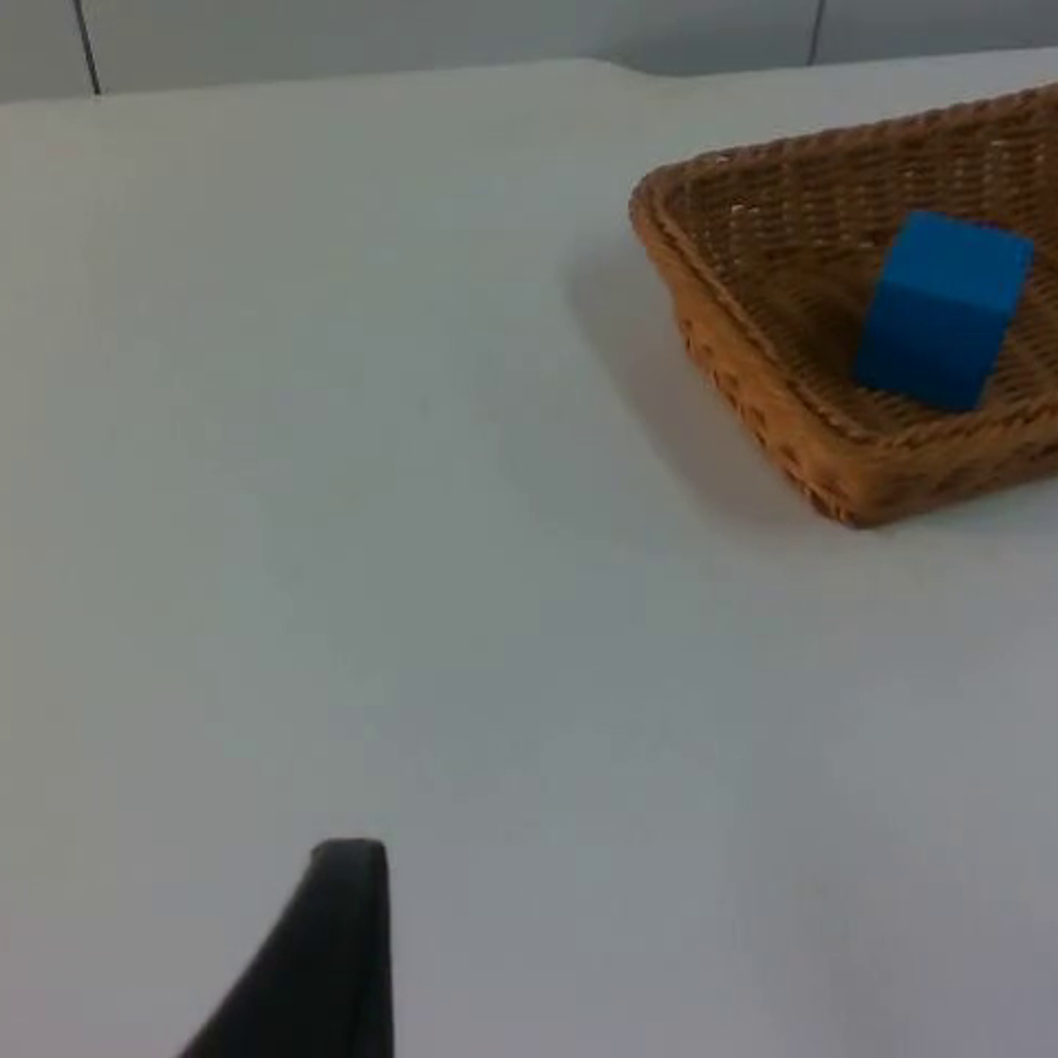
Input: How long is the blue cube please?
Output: It measures roughly 6.9 centimeters.
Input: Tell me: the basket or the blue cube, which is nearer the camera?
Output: The blue cube is nearer the lens.
